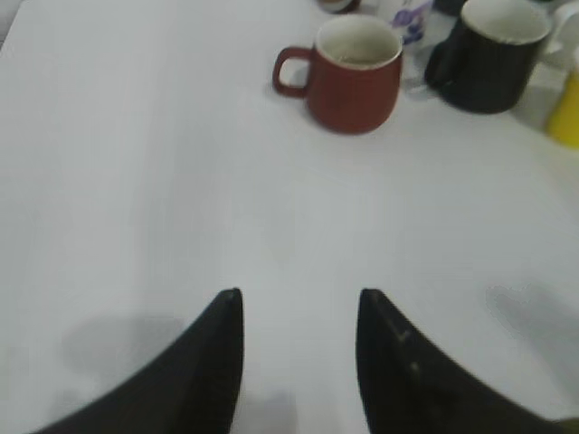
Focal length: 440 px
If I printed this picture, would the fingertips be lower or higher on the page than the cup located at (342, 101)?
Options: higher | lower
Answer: lower
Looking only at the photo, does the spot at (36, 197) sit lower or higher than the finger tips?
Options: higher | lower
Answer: higher
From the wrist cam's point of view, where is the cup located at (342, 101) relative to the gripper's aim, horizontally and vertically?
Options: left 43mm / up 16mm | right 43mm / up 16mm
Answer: right 43mm / up 16mm
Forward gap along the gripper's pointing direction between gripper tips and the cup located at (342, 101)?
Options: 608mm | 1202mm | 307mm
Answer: 307mm
